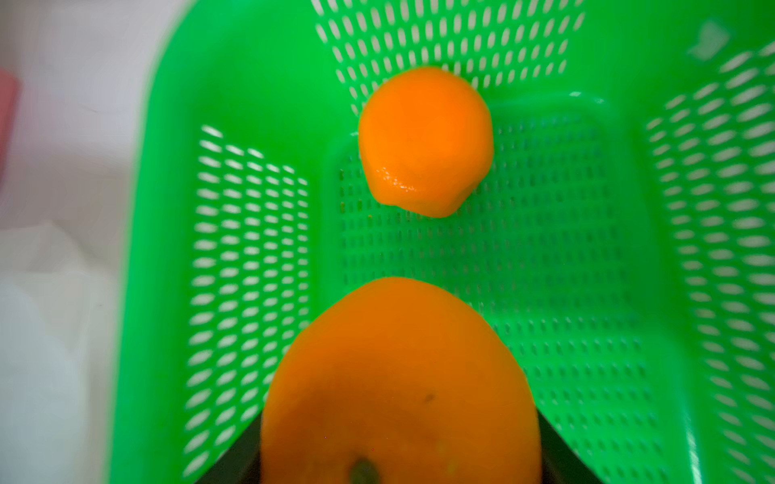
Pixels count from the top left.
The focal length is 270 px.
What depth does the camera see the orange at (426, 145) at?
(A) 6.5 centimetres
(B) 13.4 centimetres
B
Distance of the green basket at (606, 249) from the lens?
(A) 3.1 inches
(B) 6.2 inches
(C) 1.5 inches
B
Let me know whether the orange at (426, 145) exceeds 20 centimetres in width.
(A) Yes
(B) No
B
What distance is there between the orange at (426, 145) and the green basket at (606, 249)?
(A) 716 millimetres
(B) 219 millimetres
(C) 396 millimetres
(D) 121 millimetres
D
